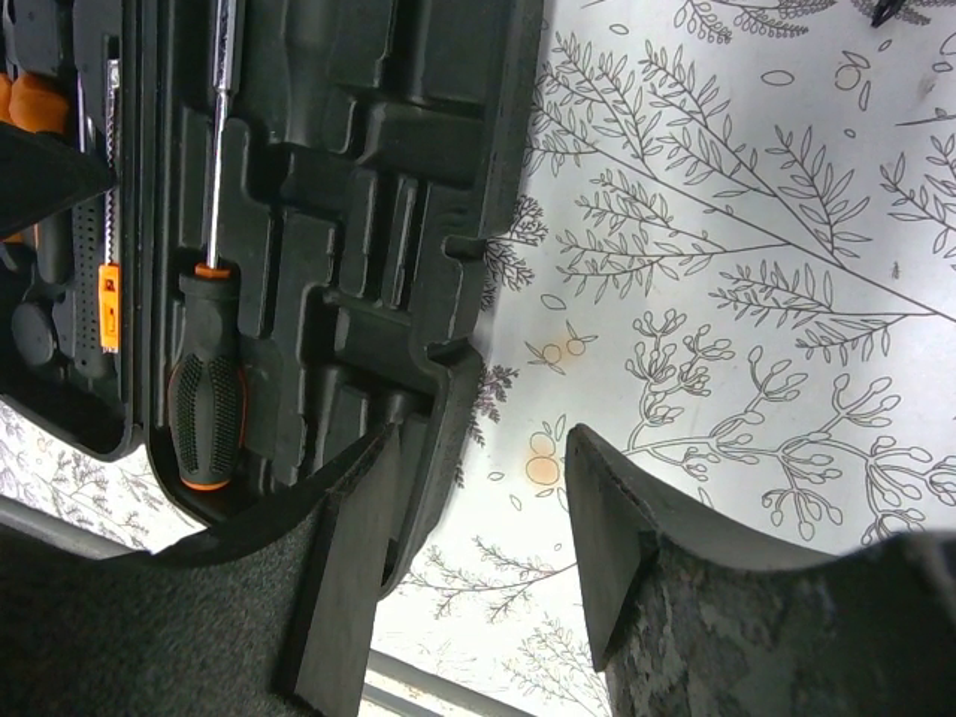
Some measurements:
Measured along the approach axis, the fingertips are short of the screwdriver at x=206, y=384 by 63 mm.
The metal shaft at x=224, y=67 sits 167 mm from the gripper's fingertips.
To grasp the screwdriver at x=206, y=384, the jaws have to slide left.
